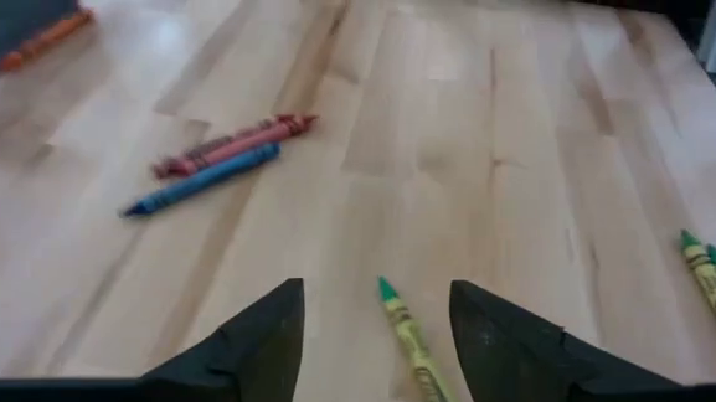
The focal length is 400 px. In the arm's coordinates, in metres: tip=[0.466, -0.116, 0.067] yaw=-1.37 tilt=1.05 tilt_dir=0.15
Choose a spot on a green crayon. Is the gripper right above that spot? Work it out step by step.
Green crayon: at (420, 360)
Spot straight below the gripper: (352, 383)
Gap right in the picture ≈ 0.028 m
Gap up in the picture ≈ 0.009 m
Picture right, in the arm's axes = (cos(yaw), sin(yaw)) = (cos(-1.37), sin(-1.37)) = (0.199, -0.980)
Picture up, in the arm's axes = (-sin(yaw), cos(yaw)) = (0.980, 0.199)
Move = gap right × picture right + gap up × picture up = 0.028 × (0.199, -0.980) + 0.009 × (0.980, 0.199) = (0.014, -0.026) m
New position = tip + move = (0.466, -0.116) + (0.014, -0.026) = (0.480, -0.142) m
Distance to move = √(0.014² + (-0.026)²) = 0.030 m
Lined up (within 0.02 m)? 0.030 ≥ 0.02, so no
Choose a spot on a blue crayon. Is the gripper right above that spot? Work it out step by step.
Blue crayon: at (200, 180)
Spot straight below the gripper: (352, 383)
Gap right in the picture ≈ -0.081 m
Gap up in the picture ≈ 0.102 m
Picture right, in the arm's axes = (cos(yaw), sin(yaw)) = (cos(-1.37), sin(-1.37)) = (0.199, -0.980)
Picture up, in the arm's axes = (-sin(yaw), cos(yaw)) = (0.980, 0.199)
Move = gap right × picture right + gap up × picture up = -0.081 × (0.199, -0.980) + 0.102 × (0.980, 0.199) = (0.084, 0.100) m
New position = tip + move = (0.466, -0.116) + (0.084, 0.100) = (0.550, -0.016) m
Distance to move = √(0.084² + 0.100²) = 0.131 m
Lined up (within 0.02 m)? 0.131 ≥ 0.02, so no
